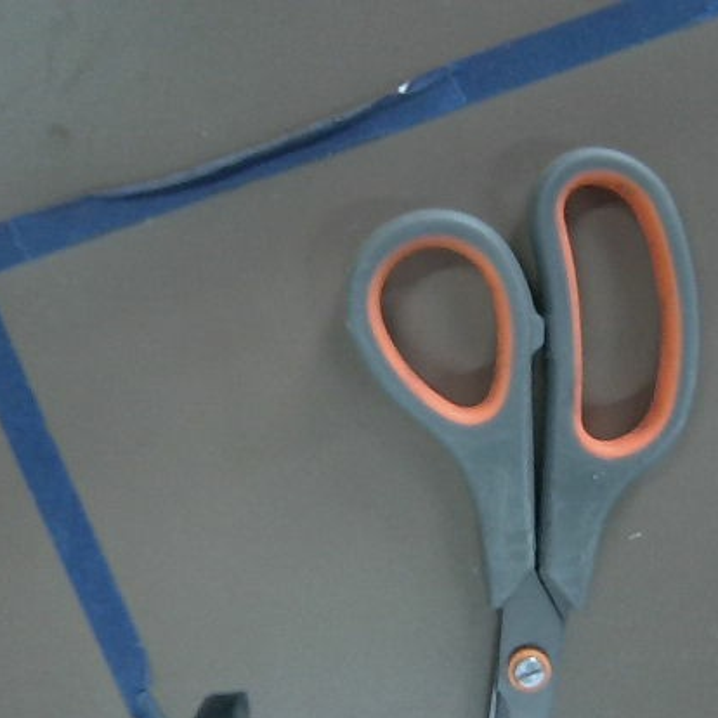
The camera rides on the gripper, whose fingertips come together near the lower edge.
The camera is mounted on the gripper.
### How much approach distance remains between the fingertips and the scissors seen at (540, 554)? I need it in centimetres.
Around 3.3 centimetres to go.

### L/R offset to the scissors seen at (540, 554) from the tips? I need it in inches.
Should be 0.5 inches right.

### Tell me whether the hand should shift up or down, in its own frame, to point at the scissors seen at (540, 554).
The gripper should go up.

